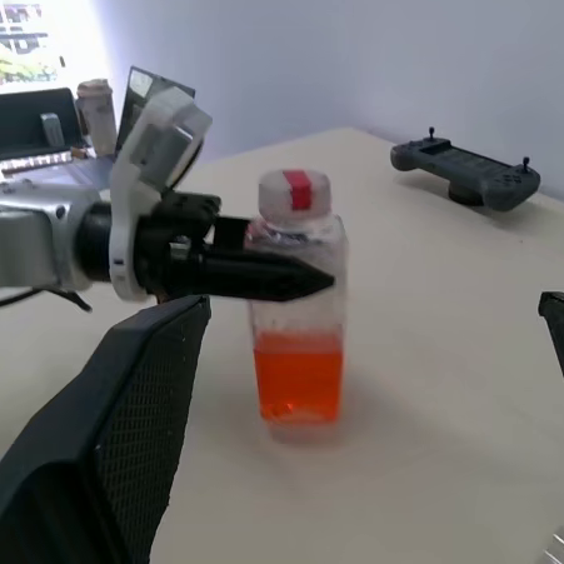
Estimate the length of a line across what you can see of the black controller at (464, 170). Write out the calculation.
Physical span: about 7.0 cm
Edges: (455, 200), (470, 152)
Span in pixels = sqrt((470 - 455)^2 + (200 - 152)^2) = 50 px
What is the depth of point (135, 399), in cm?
6.7
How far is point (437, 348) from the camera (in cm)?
42.1
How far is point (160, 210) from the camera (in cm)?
27.7
